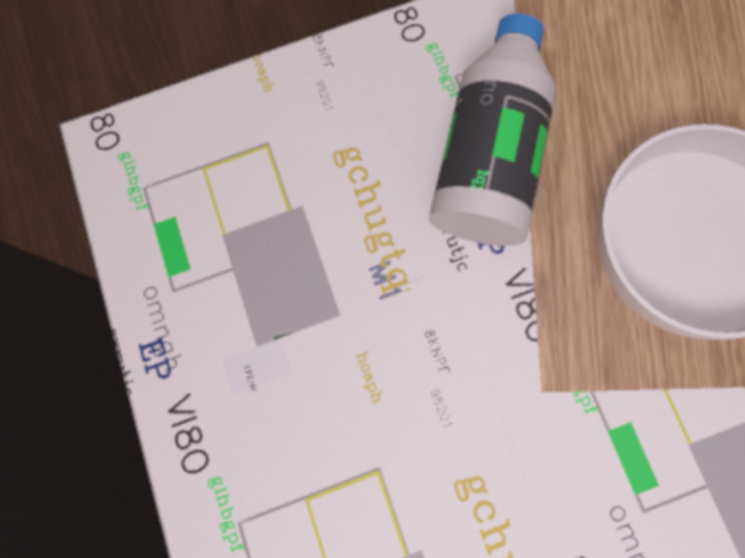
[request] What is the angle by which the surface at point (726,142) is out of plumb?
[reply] about 5°
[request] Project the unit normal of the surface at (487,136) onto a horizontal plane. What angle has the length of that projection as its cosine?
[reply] about 79°
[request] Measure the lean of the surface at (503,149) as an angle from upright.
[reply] about 80°
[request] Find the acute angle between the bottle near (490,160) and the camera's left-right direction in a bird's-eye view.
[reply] about 76°
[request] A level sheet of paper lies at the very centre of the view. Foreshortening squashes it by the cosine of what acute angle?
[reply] about 13°
